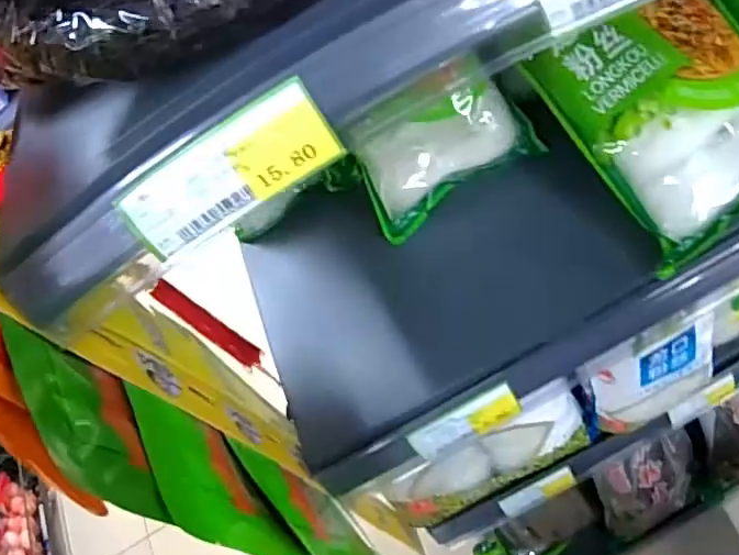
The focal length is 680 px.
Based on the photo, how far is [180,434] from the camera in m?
0.331

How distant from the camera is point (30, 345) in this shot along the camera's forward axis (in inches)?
10.25

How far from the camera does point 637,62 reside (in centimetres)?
44.3

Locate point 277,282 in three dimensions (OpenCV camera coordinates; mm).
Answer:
(-83, 4, 607)

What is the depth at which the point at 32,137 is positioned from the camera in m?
0.320

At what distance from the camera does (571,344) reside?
479 mm

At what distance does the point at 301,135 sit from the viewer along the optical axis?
0.255m

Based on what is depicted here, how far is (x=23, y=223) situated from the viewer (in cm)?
27.0

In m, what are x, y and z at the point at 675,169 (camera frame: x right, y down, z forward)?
(0.211, -0.082, 0.436)

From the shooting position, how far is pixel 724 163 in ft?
1.420

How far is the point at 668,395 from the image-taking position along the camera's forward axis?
0.609 m

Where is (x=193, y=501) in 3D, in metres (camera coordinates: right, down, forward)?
(-0.084, 0.101, 0.294)
